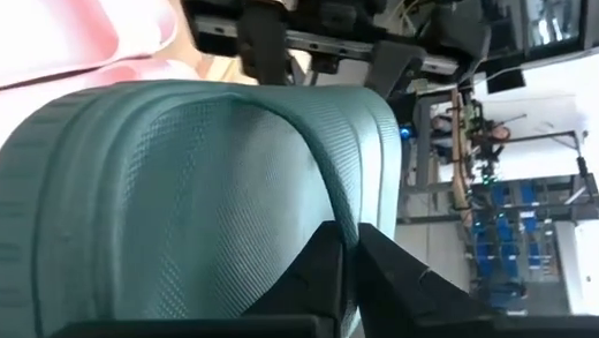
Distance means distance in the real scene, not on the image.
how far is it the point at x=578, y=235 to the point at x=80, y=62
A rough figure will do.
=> About 4955 mm.
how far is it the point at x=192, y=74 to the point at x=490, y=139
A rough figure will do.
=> About 3875 mm.
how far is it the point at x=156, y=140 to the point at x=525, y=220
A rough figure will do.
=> About 4804 mm.
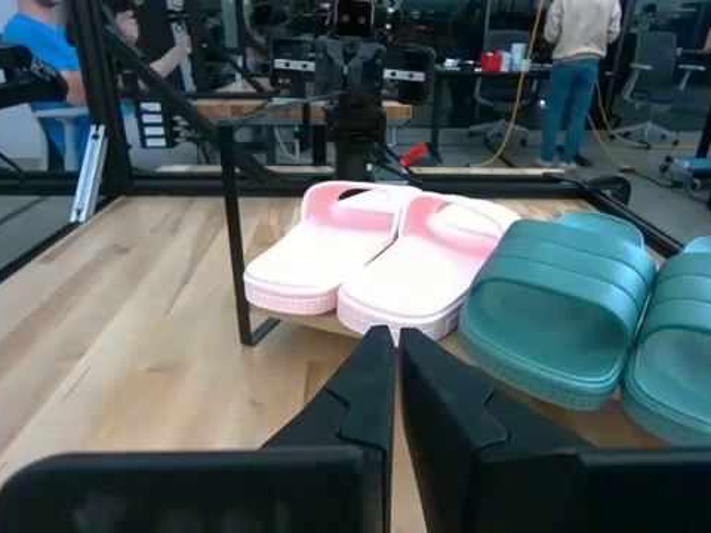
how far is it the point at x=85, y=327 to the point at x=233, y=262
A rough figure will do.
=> About 161 mm.
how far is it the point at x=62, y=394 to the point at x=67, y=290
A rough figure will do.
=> About 169 mm.
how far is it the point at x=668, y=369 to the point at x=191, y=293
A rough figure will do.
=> About 393 mm.
